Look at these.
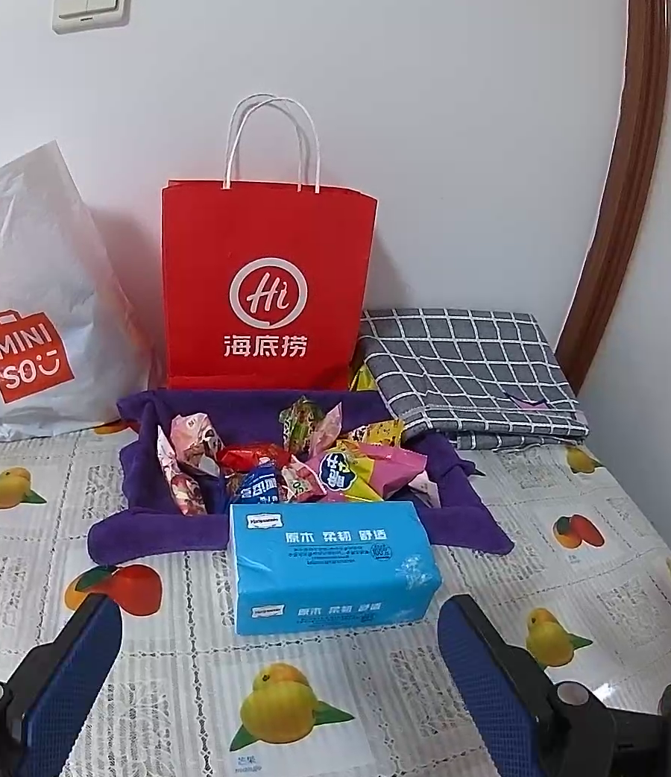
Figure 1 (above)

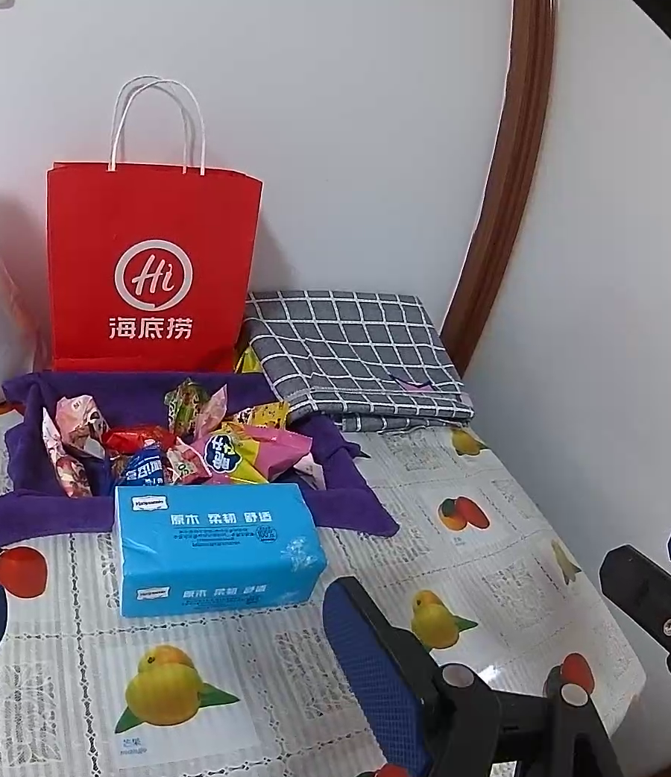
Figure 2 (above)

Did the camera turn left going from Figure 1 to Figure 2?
no

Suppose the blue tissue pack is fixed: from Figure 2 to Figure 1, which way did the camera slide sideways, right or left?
left

